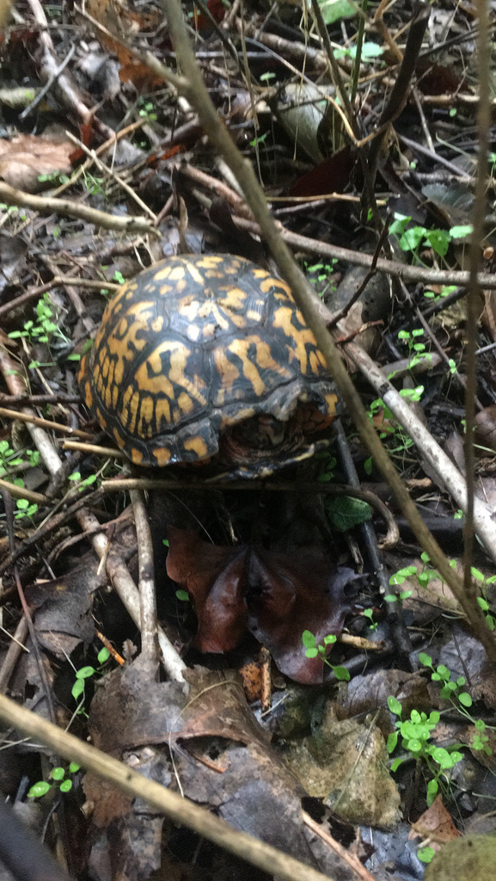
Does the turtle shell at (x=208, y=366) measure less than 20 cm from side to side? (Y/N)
Y

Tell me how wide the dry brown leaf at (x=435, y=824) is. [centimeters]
1.6 cm

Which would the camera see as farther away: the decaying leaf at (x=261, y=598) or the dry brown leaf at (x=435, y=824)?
the decaying leaf

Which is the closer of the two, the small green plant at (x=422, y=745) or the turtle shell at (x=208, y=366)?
the small green plant

